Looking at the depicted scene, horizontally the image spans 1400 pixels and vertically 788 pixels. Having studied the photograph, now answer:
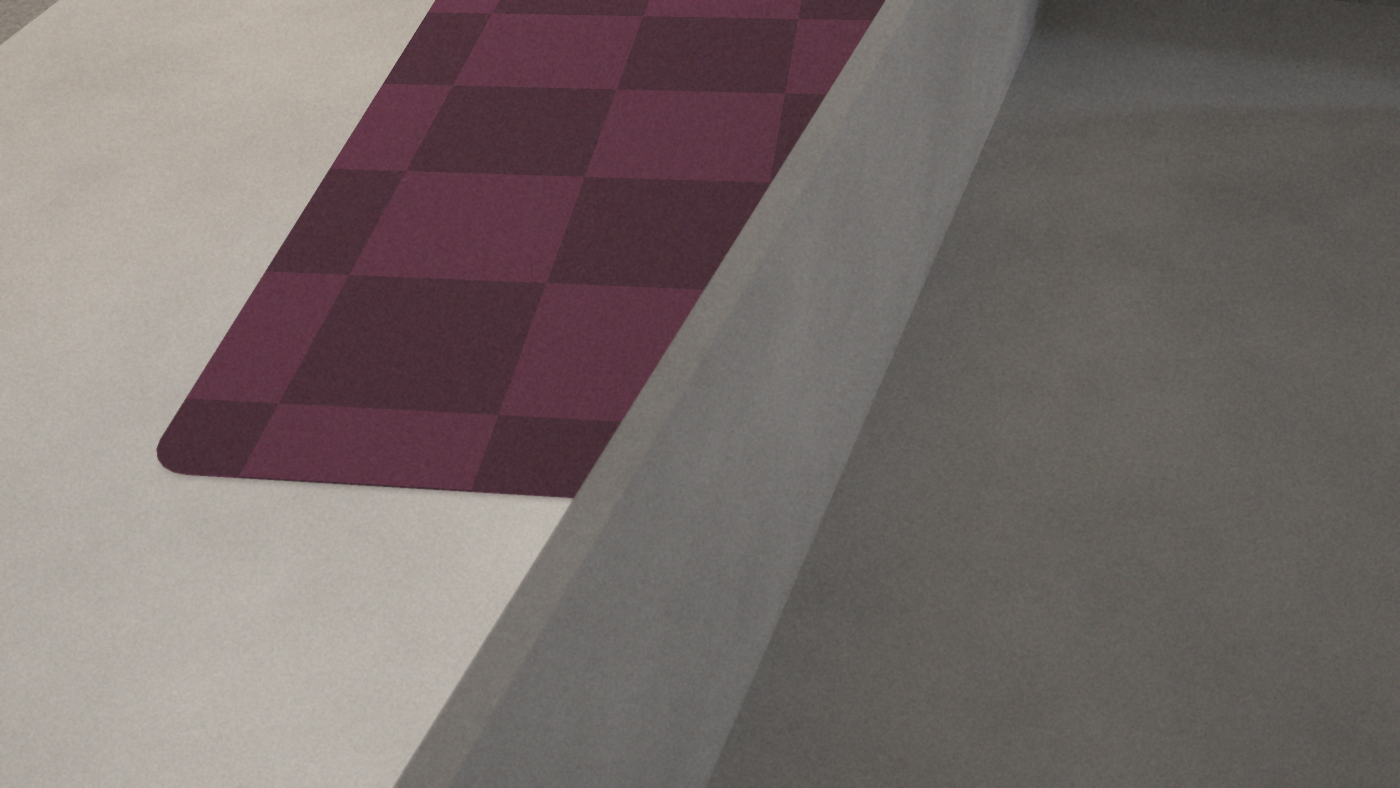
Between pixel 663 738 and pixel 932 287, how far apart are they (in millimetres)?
144

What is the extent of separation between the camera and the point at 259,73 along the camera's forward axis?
393 millimetres

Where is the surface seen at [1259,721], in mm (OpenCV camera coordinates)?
(81, 48, 211)

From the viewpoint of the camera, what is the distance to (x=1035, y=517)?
24.6 centimetres

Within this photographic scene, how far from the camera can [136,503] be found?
10.30 inches

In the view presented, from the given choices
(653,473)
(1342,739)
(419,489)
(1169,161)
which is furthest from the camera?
(1169,161)

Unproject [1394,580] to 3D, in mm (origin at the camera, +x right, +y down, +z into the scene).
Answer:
(110, 30, 231)

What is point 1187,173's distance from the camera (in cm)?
32.8

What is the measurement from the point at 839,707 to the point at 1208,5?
0.262 m

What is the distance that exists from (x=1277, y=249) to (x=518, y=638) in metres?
0.224

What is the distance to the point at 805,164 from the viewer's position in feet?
0.650

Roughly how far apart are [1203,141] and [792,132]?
9.6 cm

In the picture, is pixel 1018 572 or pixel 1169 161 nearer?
pixel 1018 572

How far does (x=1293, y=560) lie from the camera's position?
0.236 meters

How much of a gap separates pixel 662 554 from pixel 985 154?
201mm

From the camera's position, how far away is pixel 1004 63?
34.8cm

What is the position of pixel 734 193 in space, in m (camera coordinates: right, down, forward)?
(0.008, -0.046, 0.334)

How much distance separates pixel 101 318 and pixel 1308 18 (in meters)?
0.310

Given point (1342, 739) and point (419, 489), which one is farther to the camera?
point (419, 489)

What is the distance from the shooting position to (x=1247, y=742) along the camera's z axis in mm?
209

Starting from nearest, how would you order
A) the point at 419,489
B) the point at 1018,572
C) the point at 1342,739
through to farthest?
1. the point at 1342,739
2. the point at 1018,572
3. the point at 419,489

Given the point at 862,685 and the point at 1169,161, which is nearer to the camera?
the point at 862,685

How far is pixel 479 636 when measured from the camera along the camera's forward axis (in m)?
0.234
